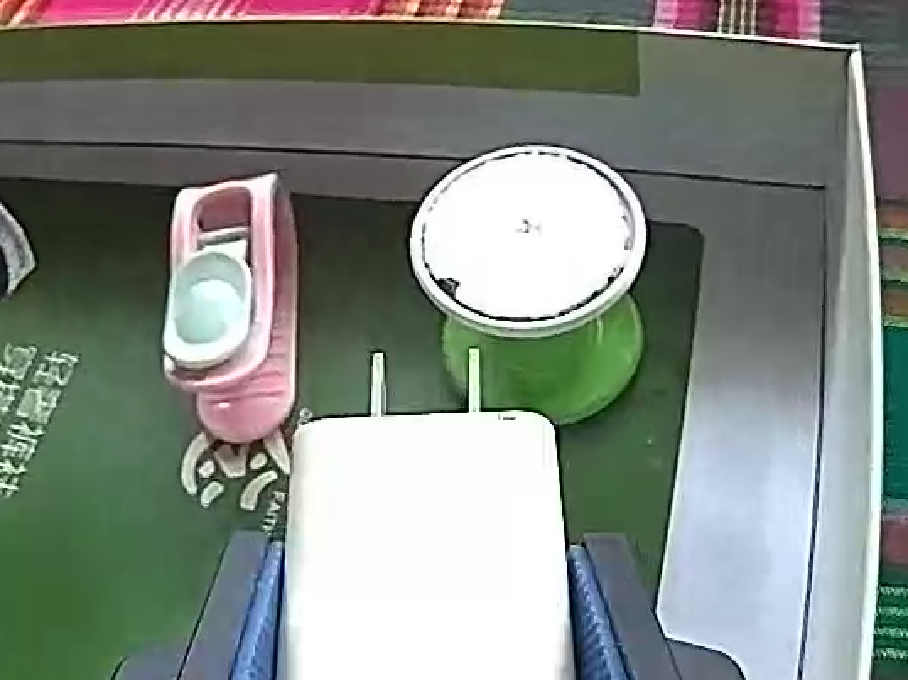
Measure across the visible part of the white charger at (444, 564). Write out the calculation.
Actual span ≈ 3.1 cm
Edge pixels: (286, 564), (566, 564)
Apparent span = 566 - 286 = 280 px
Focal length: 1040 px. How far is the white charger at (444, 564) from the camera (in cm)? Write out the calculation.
Depth = focal length * actual span / apparent span = 1040 * 3.1 / 280 = 11.5 cm
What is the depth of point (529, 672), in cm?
10.2
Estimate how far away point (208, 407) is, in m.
0.175
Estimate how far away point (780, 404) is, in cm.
16.2
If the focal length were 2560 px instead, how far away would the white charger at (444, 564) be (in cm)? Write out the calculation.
Depth = focal length * actual span / apparent span = 2560 * 3.1 / 280 = 28.3 cm
